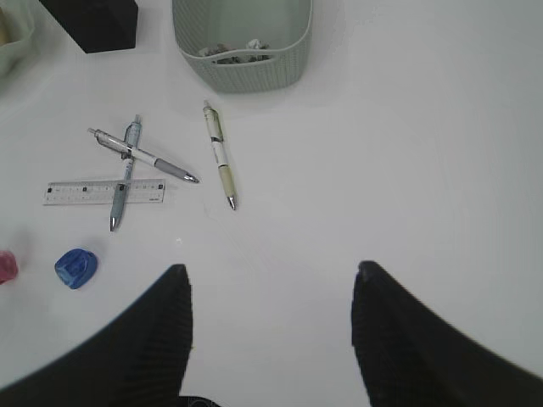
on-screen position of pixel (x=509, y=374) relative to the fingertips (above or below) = Below.
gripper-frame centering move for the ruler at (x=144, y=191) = 14.3 cm to the left, then 13.7 cm down.
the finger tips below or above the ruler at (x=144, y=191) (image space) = Below.
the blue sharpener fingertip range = 41.1 cm.
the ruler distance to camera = 49.8 cm.
